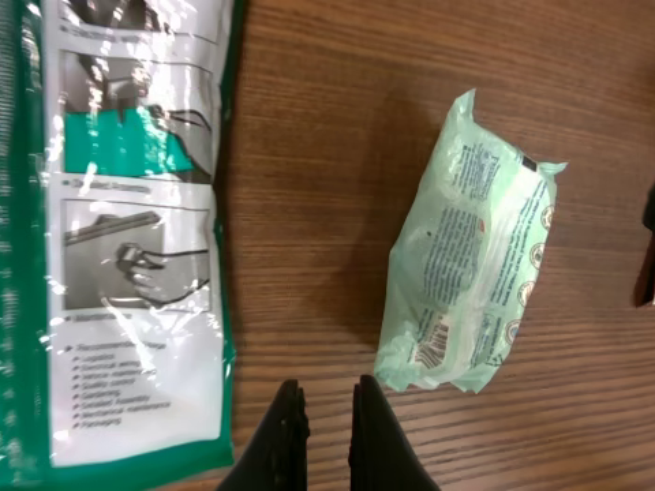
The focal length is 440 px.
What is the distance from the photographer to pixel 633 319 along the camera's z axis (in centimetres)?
28.6

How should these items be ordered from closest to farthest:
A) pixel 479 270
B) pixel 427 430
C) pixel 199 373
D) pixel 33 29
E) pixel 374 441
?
pixel 374 441
pixel 33 29
pixel 199 373
pixel 479 270
pixel 427 430

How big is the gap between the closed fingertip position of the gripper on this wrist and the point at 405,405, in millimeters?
150

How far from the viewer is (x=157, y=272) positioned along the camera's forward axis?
158mm

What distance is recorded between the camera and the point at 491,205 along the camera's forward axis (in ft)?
0.64

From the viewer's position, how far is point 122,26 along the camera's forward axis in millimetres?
141

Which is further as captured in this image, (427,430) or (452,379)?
(427,430)

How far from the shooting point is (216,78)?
15.3cm

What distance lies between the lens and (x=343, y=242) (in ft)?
0.65

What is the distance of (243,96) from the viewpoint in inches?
6.73

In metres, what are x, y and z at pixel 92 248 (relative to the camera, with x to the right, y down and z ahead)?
(-0.081, 0.001, 0.153)

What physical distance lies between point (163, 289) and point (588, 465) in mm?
308

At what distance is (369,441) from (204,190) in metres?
0.11

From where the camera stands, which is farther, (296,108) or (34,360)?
(296,108)

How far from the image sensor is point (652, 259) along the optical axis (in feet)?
0.92

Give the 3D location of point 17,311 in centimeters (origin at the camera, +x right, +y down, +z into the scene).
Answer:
(-10.4, 2.2, 14.7)

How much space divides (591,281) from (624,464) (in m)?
0.16

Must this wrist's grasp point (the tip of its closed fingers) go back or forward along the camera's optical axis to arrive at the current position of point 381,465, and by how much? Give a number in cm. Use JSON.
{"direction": "back", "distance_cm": 3.6}

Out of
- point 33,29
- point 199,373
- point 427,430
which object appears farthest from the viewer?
point 427,430

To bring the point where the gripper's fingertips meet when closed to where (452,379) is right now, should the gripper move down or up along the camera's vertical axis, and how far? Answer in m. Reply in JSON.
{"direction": "down", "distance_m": 0.028}

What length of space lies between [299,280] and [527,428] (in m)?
0.18

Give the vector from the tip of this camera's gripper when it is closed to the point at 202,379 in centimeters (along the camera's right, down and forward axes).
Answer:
(-4.9, 1.9, 7.9)

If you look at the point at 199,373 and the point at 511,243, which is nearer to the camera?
the point at 199,373

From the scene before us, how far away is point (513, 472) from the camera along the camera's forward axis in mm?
272

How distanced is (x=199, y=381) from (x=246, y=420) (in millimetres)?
38

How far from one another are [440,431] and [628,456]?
17.9 centimetres

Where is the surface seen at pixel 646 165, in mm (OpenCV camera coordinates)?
(191, -48, 261)
